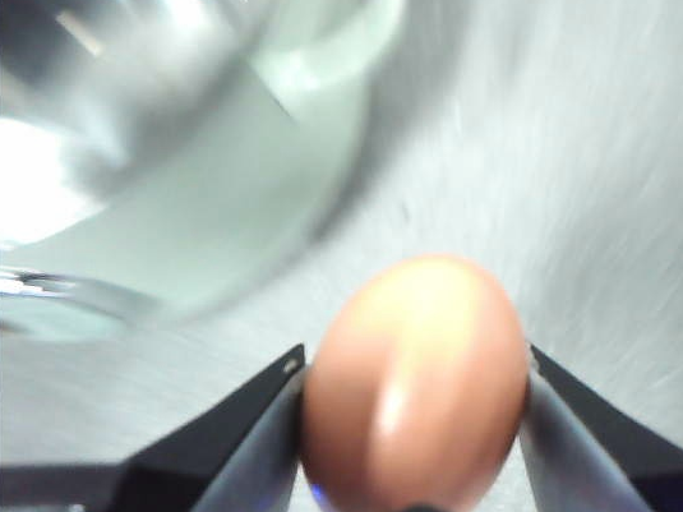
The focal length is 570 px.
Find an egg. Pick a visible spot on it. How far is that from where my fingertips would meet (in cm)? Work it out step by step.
Where the fingertips would meet: at (411, 358), depth ≈ 13.4 cm
Egg: at (415, 390), depth ≈ 11.1 cm
Forward = object depth − fingertip depth = 11.1 − 13.4 = -2.3 cm
Right of the fingertips ≈ 0.1 cm
Down from the fingertips ≈ 0.2 cm
Distance = √(forward² + right² + down²) = √((-2.3)² + 0.1² + 0.2²) = 2.3 cm
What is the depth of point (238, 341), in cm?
29.4
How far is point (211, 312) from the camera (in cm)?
29.9
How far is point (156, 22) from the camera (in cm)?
30.1
